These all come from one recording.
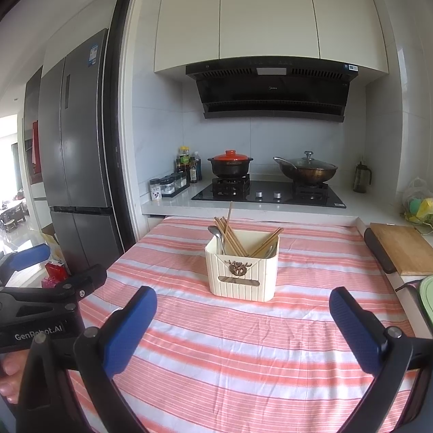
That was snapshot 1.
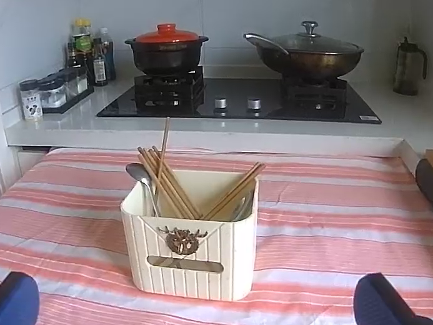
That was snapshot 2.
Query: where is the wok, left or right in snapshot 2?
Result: right
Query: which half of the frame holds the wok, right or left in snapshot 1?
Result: right
